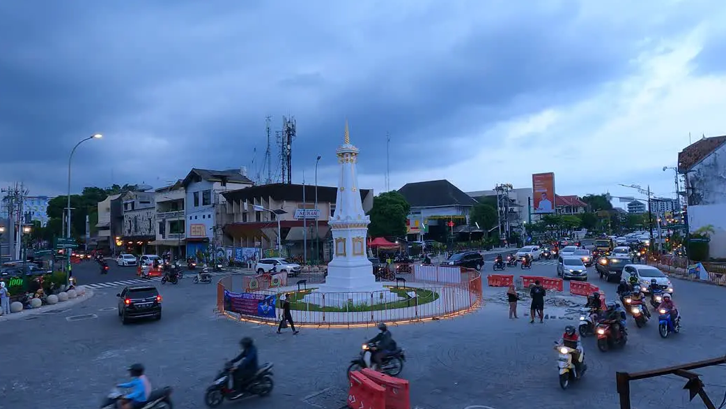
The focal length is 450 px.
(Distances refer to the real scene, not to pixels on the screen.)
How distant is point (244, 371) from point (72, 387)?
172 inches

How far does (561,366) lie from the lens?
9339 millimetres

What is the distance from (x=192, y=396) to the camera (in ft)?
30.3

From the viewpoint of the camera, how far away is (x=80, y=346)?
13.8 metres

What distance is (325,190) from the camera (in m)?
55.2

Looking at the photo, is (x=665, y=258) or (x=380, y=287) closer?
(x=380, y=287)

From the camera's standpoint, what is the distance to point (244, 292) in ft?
80.4

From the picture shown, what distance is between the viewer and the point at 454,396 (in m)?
8.98

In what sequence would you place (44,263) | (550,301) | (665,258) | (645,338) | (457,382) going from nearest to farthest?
(457,382), (645,338), (550,301), (665,258), (44,263)

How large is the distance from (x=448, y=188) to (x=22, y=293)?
6459cm

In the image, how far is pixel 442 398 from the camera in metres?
8.89

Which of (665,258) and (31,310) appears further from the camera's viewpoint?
(665,258)

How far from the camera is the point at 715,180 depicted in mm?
42149

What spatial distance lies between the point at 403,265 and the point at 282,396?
1031 inches

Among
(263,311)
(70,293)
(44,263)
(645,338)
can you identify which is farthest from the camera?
(44,263)

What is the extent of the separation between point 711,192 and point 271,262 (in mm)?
41021

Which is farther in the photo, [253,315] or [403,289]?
[403,289]

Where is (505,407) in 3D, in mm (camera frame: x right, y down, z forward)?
(2629, 3756, 8347)

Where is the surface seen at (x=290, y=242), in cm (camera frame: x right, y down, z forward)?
(-785, 414, 4879)

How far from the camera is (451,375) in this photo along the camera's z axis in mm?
10239

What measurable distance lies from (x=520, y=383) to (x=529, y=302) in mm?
11504

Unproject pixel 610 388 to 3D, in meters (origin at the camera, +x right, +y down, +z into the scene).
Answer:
(5.07, 3.76, 9.27)

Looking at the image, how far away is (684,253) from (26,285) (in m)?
48.1
